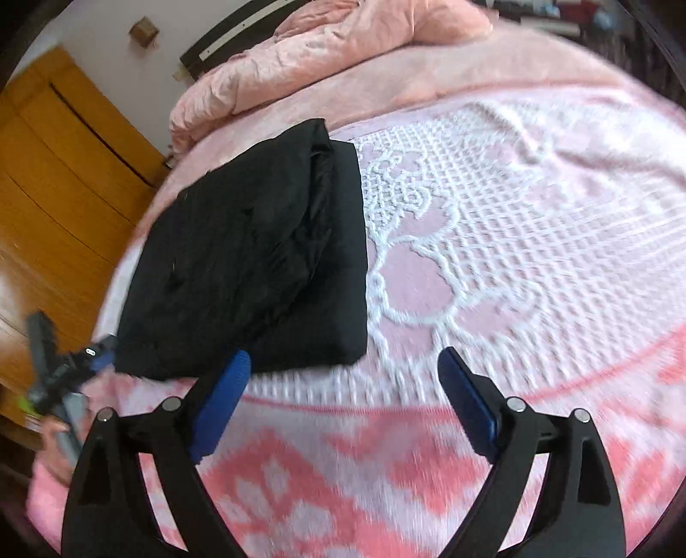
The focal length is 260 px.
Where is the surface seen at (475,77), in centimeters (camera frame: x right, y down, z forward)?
(22.4, -35.0, 30.6)

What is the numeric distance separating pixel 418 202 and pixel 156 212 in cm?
82.6

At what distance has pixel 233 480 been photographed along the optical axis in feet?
0.51

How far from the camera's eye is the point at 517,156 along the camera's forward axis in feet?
0.64

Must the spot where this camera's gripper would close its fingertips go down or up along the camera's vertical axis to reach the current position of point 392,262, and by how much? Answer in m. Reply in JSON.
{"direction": "up", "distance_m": 0.052}

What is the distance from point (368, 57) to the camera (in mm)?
524

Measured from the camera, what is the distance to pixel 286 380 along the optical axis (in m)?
0.18

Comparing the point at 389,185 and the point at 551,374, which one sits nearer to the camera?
the point at 551,374

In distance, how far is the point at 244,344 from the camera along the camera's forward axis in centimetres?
17.2

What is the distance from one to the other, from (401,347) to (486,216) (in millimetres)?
123

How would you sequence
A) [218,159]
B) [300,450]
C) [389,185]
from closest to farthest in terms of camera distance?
[300,450] → [389,185] → [218,159]

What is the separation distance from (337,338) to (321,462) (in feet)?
0.28

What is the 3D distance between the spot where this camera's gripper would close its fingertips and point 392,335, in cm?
5.1

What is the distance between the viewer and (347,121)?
37.2 cm

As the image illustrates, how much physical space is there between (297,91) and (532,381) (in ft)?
2.78

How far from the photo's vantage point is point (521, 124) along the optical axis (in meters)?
0.21

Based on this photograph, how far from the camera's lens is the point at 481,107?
251mm

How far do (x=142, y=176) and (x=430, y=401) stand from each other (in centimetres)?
259.8

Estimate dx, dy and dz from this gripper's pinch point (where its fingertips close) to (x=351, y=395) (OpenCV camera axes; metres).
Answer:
(0.004, 0.038, 0.031)

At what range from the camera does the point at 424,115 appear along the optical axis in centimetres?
29.1

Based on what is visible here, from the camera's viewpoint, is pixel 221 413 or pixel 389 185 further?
pixel 389 185

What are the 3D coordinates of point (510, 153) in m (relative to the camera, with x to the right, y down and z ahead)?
(0.166, -0.129, 0.201)

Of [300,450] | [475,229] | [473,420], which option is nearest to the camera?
[473,420]

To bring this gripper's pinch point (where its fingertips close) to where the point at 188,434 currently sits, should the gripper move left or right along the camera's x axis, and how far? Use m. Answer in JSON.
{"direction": "left", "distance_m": 0.049}

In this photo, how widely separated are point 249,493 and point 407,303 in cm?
19.4

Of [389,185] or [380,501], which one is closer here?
[380,501]

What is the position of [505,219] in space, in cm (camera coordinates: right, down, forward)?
(12.6, -4.8, 17.4)
